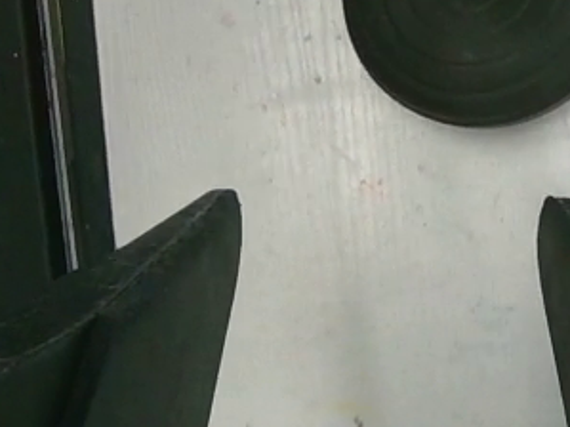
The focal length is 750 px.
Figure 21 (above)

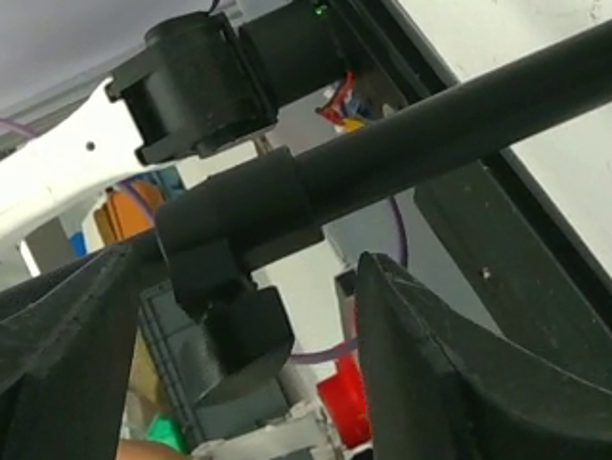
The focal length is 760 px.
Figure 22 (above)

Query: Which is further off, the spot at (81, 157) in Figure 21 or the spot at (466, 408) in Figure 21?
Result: The spot at (81, 157) in Figure 21.
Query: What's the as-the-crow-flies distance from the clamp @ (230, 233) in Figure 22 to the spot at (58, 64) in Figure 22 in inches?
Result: Roughly 28.8 inches.
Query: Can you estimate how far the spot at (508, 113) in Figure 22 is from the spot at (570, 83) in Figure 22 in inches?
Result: Roughly 0.5 inches.
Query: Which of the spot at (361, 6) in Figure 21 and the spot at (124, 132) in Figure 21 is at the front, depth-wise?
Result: The spot at (361, 6) in Figure 21.
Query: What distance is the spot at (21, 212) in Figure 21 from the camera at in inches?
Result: Roughly 15.2 inches.
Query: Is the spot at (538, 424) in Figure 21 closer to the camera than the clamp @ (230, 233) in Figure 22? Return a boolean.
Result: False
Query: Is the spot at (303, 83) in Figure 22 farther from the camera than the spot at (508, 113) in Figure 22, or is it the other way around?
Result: The spot at (303, 83) in Figure 22.
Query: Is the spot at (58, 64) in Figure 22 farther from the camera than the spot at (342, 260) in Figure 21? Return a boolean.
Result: True
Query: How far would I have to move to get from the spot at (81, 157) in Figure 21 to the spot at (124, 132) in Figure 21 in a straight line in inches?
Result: Roughly 1.1 inches.
